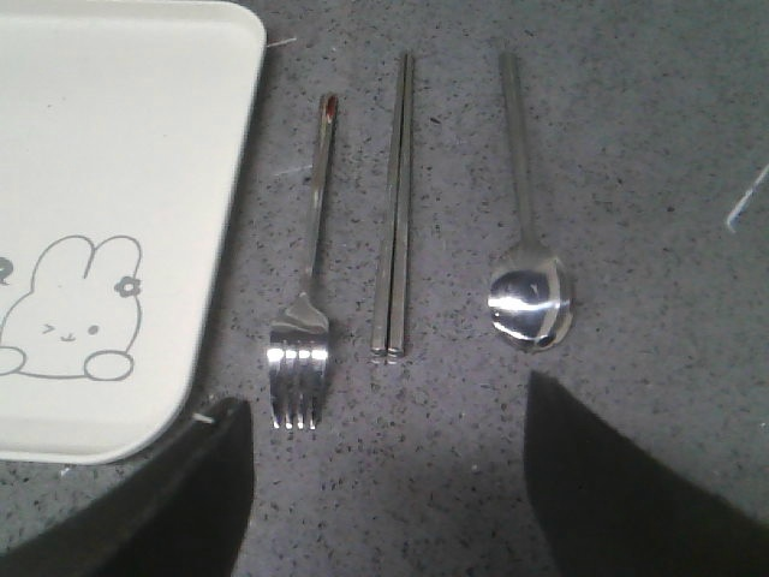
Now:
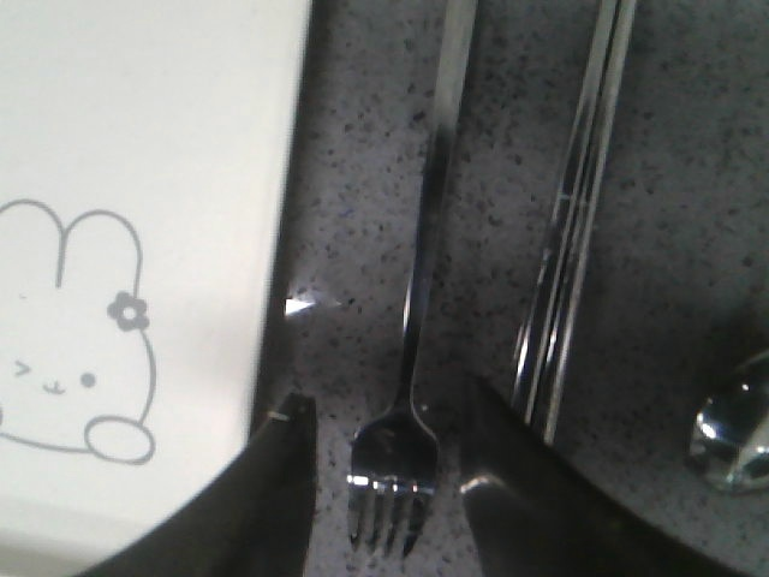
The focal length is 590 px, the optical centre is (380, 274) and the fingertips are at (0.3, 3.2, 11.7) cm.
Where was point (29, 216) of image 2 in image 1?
[74, 243]
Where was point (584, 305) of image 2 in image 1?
[413, 255]
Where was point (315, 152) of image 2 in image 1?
[250, 199]
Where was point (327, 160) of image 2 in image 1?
[256, 202]
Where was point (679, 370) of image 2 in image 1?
[478, 284]
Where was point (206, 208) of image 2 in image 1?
[183, 227]
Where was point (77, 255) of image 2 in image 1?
[100, 260]
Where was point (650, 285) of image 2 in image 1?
[449, 241]
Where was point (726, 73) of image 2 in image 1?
[463, 147]
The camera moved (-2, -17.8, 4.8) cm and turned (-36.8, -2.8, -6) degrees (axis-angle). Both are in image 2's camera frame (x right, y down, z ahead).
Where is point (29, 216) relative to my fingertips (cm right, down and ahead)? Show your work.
Same point in image 1: (74, 243)
Lens distortion: small
With the camera's turn undone = (74, 243) rotated by (36.8, 2.8, 6) degrees = (50, -255)
Disparity in y = -255 - 216 = -471 px
Pixels from centre = -255 - 274 = -529 px
Depth = (focal length × move down - pixels from centre × move ahead) / disparity = (590 × (-17.8) - (-529) × 4.8) / (-471) = (-10502 - (-2539.2)) / (-471) = -7962.8 / (-471) = 16.9 cm
Right of the camera ≈ -9.9 cm
Down from the camera ≈ -1.6 cm
Offset = (right, down, depth) - fingertips = (-9.9, -1.6, 16.9) - (0.3, 3.2, 11.7) = (-10.2, -4.8, 5.2) cm
Would closing now pinch that exact spot? no
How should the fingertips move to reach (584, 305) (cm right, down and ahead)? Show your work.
Same point in image 1: (413, 255)
Lens distortion: small
With the camera's turn undone = (413, 255) rotated by (36.8, 2.8, 6) degrees = (483, -191)
Disparity in y = -191 - 305 = -496 px
Pixels from centre = -191 - 274 = -465 px
Depth = (focal length × move down - pixels from centre × move ahead) / disparity = (590 × (-17.8) - (-465) × 4.8) / (-496) = (-10502 - (-2232)) / (-496) = -8270 / (-496) = 16.7 cm
Right of the camera = (x - centre x) × depth / focal length = (584 - 380) × 16.7 / 590 = 5.8 cm
Down from the camera = (y - centre y) × depth / focal length = (305 - 274) × 16.7 / 590 = 0.9 cm
Offset = (right, down, depth) - fingertips = (5.8, 0.9, 16.7) - (0.3, 3.2, 11.7) = (5.5, -2.3, 5.0) cm
Would closing now pinch that exact spot? no
